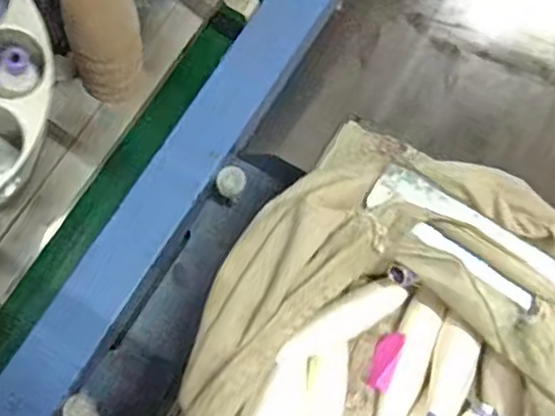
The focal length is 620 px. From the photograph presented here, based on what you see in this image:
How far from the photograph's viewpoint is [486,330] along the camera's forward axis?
62.7 centimetres

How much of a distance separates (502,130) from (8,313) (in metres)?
1.06

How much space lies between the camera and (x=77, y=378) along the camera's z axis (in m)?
0.92

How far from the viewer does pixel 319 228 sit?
0.60m

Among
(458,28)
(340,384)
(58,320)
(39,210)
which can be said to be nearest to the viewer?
(340,384)

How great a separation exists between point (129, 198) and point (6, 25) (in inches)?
20.64

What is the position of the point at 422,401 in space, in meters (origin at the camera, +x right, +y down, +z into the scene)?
(0.144, 0.195, 0.662)

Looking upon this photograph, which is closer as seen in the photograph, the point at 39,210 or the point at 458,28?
the point at 39,210

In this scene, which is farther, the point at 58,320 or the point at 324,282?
the point at 58,320

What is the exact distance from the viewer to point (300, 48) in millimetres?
1123

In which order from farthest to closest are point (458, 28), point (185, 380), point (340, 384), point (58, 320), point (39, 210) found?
1. point (458, 28)
2. point (39, 210)
3. point (58, 320)
4. point (340, 384)
5. point (185, 380)

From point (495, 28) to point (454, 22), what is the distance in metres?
0.09

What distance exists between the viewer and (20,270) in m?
1.05

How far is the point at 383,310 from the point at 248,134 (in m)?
0.52

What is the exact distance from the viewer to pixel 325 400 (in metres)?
0.65

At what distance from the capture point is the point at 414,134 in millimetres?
1358

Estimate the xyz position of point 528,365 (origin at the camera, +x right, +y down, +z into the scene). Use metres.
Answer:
(0.224, 0.142, 0.600)

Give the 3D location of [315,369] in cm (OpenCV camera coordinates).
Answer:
(3.6, 16.4, 65.1)

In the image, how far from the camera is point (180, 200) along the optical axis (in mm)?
992

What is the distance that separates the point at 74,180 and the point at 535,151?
95.1 centimetres

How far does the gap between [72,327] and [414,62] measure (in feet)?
2.93

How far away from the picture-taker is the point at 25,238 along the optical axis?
1048 millimetres

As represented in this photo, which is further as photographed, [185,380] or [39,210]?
[39,210]
